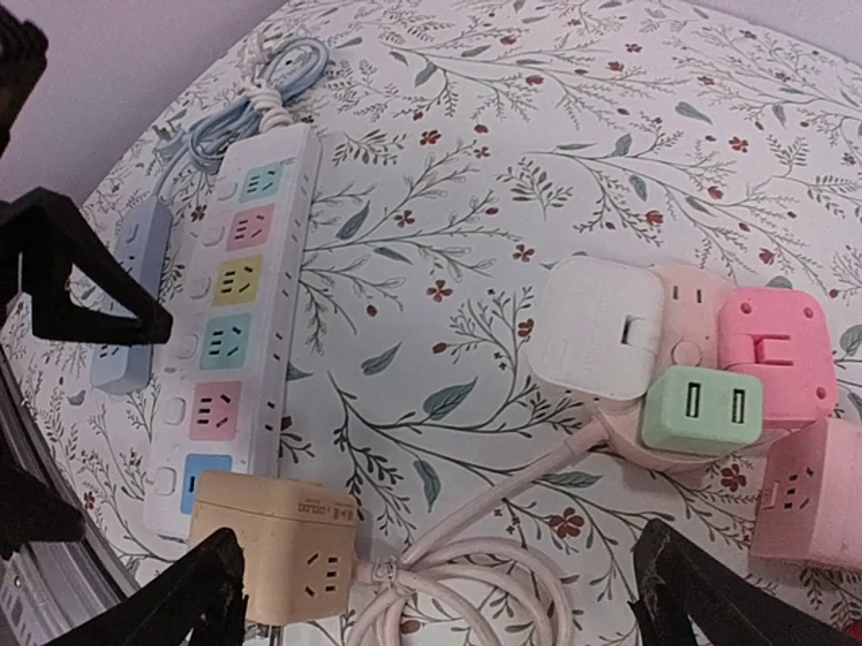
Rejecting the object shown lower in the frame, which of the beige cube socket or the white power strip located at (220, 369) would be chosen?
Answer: The white power strip.
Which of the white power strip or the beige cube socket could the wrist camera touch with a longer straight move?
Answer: The white power strip.
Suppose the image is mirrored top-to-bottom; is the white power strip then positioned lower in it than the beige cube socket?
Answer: Yes.
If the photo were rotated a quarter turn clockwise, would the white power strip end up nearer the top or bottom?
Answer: Top.
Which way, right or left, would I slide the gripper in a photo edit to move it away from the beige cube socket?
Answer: Right.
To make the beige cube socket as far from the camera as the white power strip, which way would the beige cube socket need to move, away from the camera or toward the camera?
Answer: Away from the camera.
